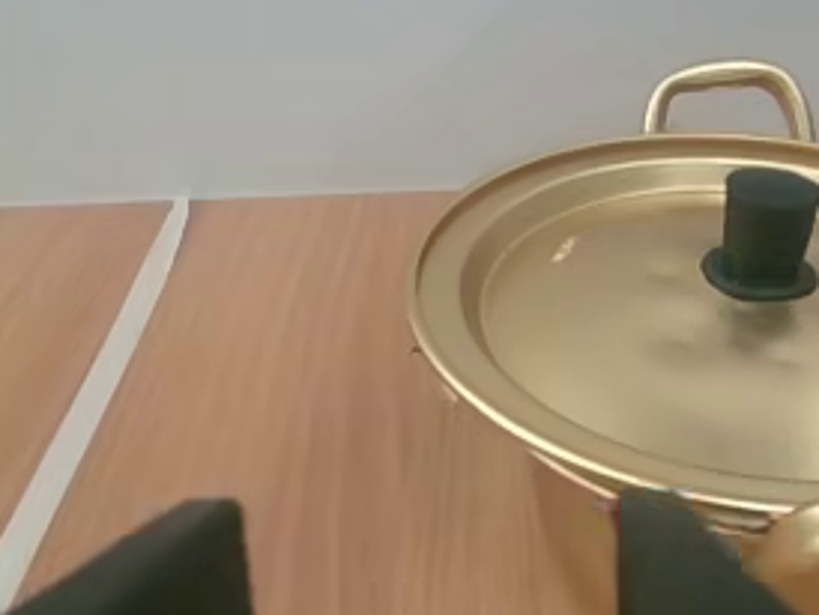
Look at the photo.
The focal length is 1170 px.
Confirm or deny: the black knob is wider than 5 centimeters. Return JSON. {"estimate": false}
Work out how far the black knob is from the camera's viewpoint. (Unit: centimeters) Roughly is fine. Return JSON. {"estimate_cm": 27}
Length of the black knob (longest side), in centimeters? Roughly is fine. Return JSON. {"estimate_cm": 3}
